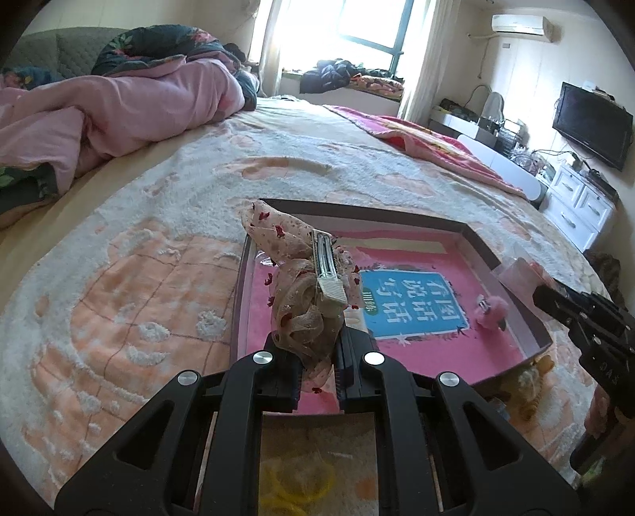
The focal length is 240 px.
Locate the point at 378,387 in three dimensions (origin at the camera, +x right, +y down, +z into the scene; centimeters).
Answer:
(2.0, 4.3, 6.7)

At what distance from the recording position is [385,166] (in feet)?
1.79

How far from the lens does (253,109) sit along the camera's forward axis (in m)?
0.94

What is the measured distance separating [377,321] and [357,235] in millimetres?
128

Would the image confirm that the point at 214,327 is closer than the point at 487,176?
Yes

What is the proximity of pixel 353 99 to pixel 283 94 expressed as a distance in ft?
2.49

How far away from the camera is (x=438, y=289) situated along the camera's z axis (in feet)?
0.81

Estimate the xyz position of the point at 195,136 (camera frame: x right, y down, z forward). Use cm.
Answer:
(-30.6, -29.4, 51.4)

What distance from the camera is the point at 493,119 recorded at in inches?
72.90

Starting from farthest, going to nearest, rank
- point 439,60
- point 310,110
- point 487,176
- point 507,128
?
1. point 439,60
2. point 507,128
3. point 310,110
4. point 487,176

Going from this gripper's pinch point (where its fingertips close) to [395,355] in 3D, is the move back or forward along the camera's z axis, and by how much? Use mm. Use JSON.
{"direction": "forward", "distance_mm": 46}

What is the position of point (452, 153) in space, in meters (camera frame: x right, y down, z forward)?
(0.597, -0.441, 0.895)

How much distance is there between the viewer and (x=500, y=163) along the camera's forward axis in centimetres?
151.6

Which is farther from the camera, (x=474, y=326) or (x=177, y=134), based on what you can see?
(x=177, y=134)

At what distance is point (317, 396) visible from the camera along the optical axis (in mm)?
142

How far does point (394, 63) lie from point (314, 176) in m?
3.36

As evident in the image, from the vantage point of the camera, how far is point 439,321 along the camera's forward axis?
0.695ft

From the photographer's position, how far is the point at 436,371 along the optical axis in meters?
0.17

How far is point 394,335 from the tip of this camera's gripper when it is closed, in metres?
0.10

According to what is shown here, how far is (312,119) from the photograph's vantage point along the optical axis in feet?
2.94

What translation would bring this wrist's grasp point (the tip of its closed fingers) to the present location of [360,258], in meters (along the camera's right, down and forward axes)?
(0.048, -0.029, 0.137)

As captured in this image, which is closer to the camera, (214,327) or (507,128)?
(214,327)

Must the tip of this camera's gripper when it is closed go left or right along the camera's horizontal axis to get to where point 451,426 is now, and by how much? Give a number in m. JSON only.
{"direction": "right", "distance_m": 0.034}

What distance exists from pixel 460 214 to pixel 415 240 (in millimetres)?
218

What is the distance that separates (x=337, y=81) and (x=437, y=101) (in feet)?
4.12

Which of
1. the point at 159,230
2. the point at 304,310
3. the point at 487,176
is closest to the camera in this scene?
the point at 304,310

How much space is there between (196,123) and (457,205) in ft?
2.32
